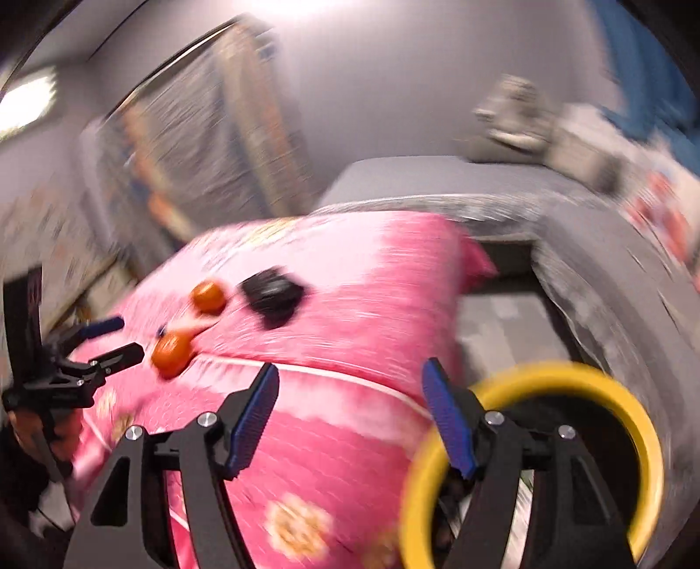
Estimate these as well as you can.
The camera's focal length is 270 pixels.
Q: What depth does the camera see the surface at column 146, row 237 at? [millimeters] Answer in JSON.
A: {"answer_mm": 1715}
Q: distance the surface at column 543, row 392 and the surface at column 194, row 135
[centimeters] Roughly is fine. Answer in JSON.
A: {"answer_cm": 189}
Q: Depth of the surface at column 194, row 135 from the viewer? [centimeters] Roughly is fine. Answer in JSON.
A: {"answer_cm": 123}
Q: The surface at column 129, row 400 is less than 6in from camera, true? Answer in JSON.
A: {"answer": false}
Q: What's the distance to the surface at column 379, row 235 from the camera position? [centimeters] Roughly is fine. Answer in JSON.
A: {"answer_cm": 44}
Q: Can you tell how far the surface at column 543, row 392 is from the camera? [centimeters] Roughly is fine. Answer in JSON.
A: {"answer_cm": 21}
